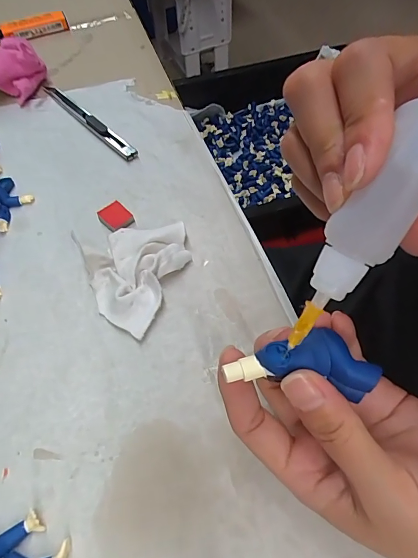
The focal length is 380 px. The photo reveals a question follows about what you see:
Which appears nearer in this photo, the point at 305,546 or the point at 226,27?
the point at 305,546

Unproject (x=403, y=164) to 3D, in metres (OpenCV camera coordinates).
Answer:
(0.057, -0.034, 0.113)

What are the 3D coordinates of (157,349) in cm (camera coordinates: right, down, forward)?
(-3.1, 4.2, 23.0)

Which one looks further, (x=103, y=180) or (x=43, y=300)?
(x=103, y=180)

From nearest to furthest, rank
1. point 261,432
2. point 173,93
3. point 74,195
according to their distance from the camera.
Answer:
point 261,432 → point 74,195 → point 173,93

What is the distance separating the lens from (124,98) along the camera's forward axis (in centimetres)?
34.8

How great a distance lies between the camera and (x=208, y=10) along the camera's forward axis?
1.06m

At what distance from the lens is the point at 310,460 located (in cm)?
16.2

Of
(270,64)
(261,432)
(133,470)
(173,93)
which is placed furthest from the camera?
(270,64)

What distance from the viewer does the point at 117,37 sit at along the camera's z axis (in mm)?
412

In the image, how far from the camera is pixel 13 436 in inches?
8.09

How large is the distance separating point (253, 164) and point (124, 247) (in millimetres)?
426

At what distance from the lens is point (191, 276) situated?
0.25 meters

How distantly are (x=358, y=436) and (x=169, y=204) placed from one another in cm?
20.3

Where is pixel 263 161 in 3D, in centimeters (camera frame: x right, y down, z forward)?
(9.0, -19.2, 63.1)

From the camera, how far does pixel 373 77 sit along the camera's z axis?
0.384 ft

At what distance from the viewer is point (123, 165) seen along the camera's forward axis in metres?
0.31

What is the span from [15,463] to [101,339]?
0.250ft

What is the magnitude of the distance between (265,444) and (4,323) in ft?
0.57

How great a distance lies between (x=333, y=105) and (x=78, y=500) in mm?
207

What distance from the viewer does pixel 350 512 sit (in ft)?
0.48

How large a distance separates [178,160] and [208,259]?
0.10 meters

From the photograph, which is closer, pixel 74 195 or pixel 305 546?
pixel 305 546
